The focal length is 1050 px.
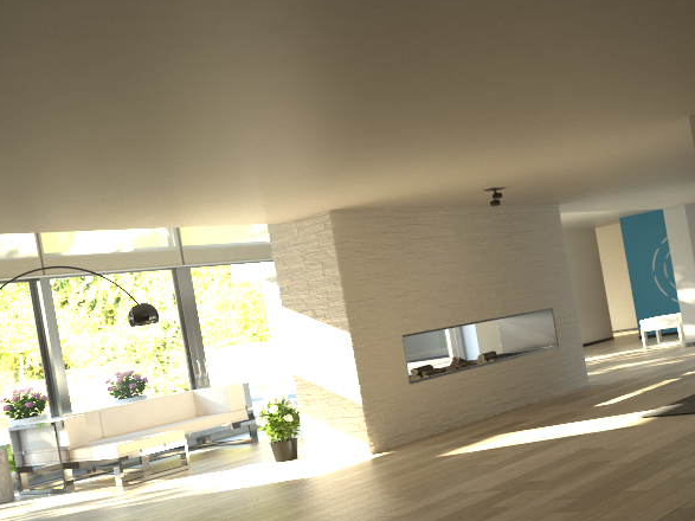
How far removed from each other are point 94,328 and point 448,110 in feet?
23.6

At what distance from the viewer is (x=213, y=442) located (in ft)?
38.1

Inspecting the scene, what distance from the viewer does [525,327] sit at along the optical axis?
35.8 feet

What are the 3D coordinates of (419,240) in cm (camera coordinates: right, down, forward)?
(63, -17, 916)

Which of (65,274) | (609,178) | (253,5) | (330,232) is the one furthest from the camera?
(65,274)

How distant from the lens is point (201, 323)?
12.5 metres

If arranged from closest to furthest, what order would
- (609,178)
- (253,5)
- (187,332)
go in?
1. (253,5)
2. (609,178)
3. (187,332)

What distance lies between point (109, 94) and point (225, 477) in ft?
16.8

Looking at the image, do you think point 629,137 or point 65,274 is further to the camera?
point 65,274

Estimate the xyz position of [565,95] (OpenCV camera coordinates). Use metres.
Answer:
(1.08, -0.82, 5.22)

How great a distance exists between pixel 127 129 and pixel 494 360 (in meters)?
6.41

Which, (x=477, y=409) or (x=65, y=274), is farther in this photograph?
(x=65, y=274)

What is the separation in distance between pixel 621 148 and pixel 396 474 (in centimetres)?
284

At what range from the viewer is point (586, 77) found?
16.0ft

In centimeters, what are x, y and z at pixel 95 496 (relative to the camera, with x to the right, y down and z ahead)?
(-207, 195, 864)

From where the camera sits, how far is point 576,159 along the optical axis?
7.71 meters

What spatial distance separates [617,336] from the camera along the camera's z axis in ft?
68.9

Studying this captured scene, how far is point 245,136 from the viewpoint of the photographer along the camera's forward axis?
4957 millimetres

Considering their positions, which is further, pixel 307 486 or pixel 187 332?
pixel 187 332

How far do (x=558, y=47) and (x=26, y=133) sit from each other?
6.97 ft

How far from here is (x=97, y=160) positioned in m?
4.94

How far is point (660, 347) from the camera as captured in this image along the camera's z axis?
50.1ft

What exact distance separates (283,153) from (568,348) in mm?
6087
